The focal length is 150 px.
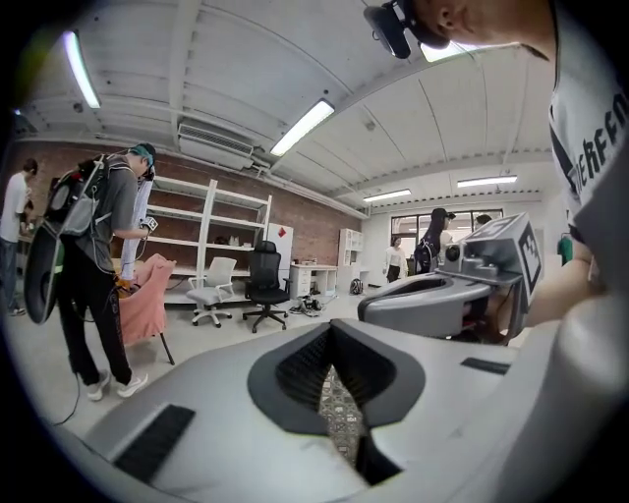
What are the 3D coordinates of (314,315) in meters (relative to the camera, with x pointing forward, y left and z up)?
(2.062, 0.123, -0.960)

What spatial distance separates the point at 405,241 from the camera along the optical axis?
4100 millimetres

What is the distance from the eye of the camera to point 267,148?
81.48 inches

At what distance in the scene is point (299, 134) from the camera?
4.748ft

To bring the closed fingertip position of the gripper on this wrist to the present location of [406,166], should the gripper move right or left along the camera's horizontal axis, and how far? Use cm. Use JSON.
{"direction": "right", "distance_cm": 145.6}

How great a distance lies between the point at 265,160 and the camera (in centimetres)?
239.4

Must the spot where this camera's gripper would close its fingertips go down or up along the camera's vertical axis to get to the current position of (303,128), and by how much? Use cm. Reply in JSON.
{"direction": "up", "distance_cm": 140.4}

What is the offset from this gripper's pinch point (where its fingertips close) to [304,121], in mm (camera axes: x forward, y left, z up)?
(1146, 210, 1408)

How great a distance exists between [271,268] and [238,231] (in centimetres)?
104.6

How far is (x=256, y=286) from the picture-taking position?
1.799 metres

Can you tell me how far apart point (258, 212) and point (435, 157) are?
10.419ft

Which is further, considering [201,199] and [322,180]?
[322,180]

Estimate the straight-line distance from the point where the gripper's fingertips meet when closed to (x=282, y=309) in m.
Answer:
2.250

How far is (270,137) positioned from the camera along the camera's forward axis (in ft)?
5.895

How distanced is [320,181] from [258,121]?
1883 millimetres

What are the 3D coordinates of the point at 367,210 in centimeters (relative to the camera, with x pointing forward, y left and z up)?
(470.3, -144.0, 131.6)

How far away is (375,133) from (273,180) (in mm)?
1943

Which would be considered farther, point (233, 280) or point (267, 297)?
point (233, 280)

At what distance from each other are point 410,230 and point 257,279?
164.93 inches

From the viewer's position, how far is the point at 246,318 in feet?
5.323

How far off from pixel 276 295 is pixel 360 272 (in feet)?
10.420

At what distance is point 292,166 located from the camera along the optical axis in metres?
2.625

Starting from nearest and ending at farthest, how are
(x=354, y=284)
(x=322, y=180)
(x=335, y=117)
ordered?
(x=335, y=117)
(x=322, y=180)
(x=354, y=284)

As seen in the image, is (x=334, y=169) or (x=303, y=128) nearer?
(x=303, y=128)

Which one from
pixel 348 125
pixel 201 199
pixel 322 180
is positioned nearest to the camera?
pixel 348 125

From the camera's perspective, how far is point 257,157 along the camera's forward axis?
2.260 metres

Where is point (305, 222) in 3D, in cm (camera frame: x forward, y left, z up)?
(345.3, 43.1, 66.4)
